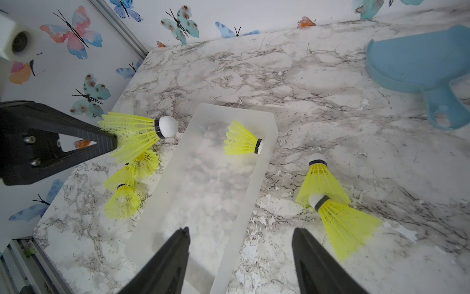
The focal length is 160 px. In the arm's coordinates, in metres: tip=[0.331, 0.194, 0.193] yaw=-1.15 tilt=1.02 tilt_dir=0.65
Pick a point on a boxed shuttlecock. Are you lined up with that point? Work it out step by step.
Boxed shuttlecock: at (241, 140)
Where the gripper would land if lowered straight down: (279, 243)
Offset right in the picture ~ -0.041 m
Offset up in the picture ~ 0.148 m
Picture right, in the arm's axes = (cos(yaw), sin(yaw)) = (cos(-1.15), sin(-1.15)) = (0.408, -0.913)
Picture up, in the arm's axes = (-sin(yaw), cos(yaw)) = (0.913, 0.408)
Move = offset right * picture right + offset up * picture up = -0.041 * (0.408, -0.913) + 0.148 * (0.913, 0.408) = (0.118, 0.098) m
New position = tip + move = (0.331, 0.194) + (0.118, 0.098) = (0.449, 0.292) m
Length of the move = sqrt(0.118**2 + 0.098**2) = 0.153 m
Lined up (within 0.02 m)? 0.153 >= 0.02, so no
